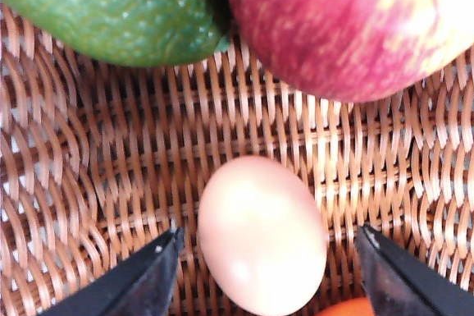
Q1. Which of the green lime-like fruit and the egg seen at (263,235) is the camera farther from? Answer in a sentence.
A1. The egg, it's more distant.

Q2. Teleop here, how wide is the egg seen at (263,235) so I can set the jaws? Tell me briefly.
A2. About 4.1cm.

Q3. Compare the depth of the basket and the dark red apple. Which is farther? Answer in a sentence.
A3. The basket is deeper.

